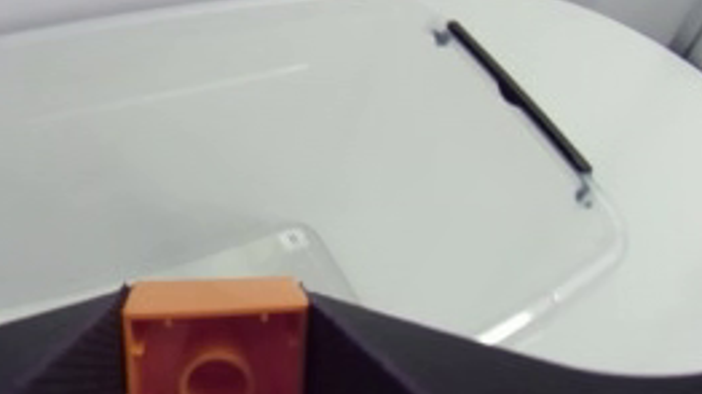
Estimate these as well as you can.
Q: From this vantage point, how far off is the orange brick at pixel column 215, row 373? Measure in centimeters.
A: 9.7 cm
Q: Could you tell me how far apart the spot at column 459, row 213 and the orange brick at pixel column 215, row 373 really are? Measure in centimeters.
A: 24.2 cm
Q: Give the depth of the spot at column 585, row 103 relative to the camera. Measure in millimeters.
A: 647 mm
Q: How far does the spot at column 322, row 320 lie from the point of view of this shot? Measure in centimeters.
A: 9.0 cm
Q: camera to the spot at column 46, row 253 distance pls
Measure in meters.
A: 0.341 m
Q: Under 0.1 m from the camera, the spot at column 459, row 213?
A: no
